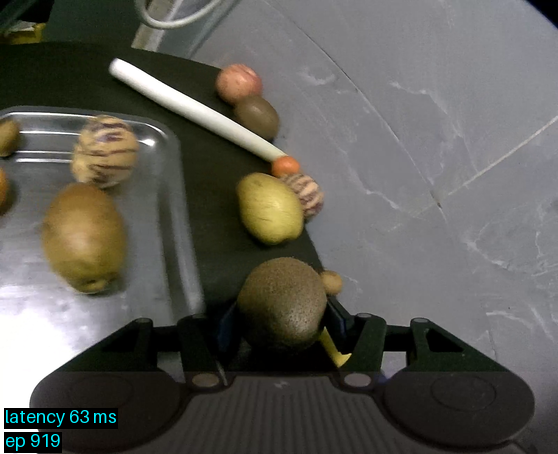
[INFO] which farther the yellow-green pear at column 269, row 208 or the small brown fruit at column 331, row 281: The small brown fruit
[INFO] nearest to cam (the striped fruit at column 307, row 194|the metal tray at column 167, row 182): The metal tray
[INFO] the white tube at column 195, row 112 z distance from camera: 237 mm
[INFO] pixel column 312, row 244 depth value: 286 mm
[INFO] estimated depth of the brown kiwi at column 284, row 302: 128 mm
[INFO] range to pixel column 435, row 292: 200 mm
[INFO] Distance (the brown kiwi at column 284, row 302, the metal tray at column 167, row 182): 135 mm
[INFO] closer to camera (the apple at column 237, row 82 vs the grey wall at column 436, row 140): The grey wall
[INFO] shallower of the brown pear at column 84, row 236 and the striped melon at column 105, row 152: The brown pear
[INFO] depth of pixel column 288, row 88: 292 mm
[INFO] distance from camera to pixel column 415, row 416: 43 mm
